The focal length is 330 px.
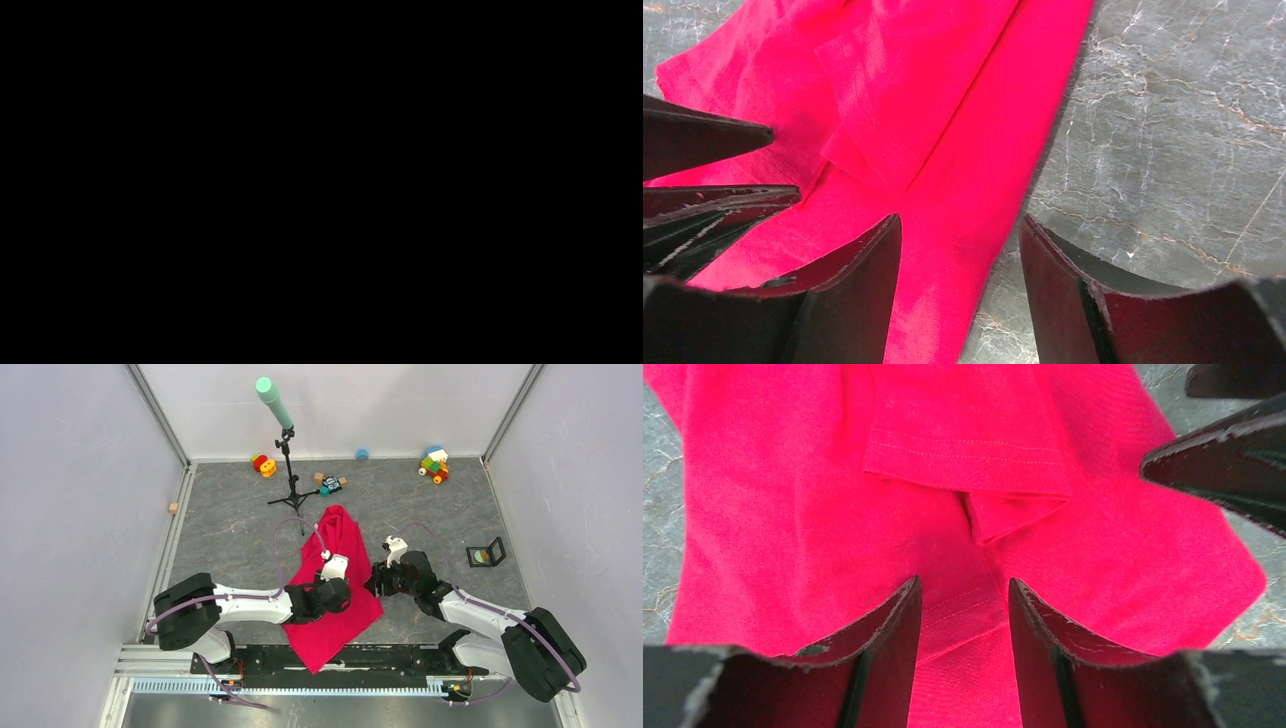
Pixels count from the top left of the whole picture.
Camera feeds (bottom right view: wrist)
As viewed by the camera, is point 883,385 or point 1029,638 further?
point 883,385

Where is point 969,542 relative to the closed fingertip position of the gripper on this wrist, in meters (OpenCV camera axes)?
(0.002, -0.021, 0.010)

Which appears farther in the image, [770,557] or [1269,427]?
[770,557]

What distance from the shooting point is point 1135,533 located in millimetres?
174

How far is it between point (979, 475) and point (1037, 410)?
0.148ft

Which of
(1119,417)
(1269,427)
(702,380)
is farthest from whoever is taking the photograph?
(1119,417)

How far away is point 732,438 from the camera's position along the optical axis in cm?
14.4

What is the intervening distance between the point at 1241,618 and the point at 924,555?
186 mm

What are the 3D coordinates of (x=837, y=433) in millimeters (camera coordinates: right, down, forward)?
(-59, -51, 145)

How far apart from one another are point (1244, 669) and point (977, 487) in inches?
4.93

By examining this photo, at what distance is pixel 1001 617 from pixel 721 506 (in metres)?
0.14

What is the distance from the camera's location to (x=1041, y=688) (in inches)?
3.17

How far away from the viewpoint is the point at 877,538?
0.488 feet

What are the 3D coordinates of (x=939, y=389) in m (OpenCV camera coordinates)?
(-0.014, -0.073, 0.150)

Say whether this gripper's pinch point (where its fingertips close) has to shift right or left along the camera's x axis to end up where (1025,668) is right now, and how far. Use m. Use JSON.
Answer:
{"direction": "right", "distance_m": 0.019}

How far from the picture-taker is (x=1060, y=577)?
0.574ft

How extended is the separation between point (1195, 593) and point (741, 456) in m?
0.24

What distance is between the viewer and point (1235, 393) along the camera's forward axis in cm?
14.9

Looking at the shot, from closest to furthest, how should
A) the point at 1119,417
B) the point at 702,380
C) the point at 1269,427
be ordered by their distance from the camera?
1. the point at 1269,427
2. the point at 702,380
3. the point at 1119,417

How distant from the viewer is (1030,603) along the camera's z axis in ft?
0.36

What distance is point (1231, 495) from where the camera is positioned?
0.385 feet

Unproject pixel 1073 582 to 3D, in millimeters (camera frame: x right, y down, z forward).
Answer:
(56, 19, 176)

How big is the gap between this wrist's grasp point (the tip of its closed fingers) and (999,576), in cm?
2.4

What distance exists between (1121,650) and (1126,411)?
0.476ft

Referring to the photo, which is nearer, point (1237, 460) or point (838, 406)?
point (1237, 460)

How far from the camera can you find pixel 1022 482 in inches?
6.01

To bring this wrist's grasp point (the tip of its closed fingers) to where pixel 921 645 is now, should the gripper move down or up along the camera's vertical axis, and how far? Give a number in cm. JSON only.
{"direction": "down", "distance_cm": 2.8}
